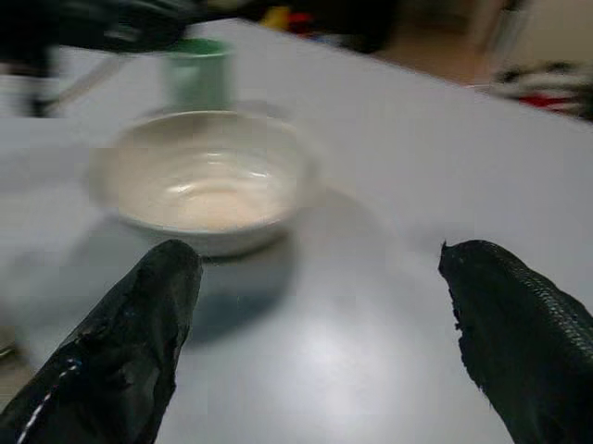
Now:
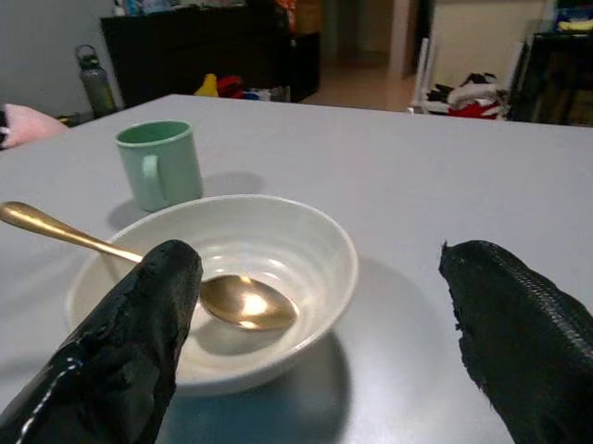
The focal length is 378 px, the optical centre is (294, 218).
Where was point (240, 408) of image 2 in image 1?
[214, 266]
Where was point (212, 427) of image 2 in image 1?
hidden
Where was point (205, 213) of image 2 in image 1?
[223, 118]
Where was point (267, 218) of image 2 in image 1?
[274, 135]
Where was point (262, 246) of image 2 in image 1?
[265, 157]
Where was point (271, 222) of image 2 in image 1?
[276, 139]
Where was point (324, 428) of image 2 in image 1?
[271, 292]
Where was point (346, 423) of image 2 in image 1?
[289, 293]
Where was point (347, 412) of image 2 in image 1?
[292, 287]
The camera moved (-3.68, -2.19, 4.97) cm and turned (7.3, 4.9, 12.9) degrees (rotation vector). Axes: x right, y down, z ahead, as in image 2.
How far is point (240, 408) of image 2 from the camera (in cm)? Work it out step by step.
Same point in image 1: (214, 266)
Lens distortion: small
With the camera's turn undone = (214, 266) rotated by (-7.3, -4.9, -12.9) degrees = (196, 339)
Parallax in y = 339 - 408 = -69 px
Pixels from centre = 339 - 218 = 121 px
Depth = (focal length * move down - pixels from centre * move ahead) / parallax = (378 * (-2.19) - 121 * 4.97) / (-69) = (-827.82 - 601.37) / (-69) = -1429.19 / (-69) = 20.7 cm
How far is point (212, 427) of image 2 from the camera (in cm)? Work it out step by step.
Same point in image 1: hidden, so can't triangulate
Depth: about 19.4 cm
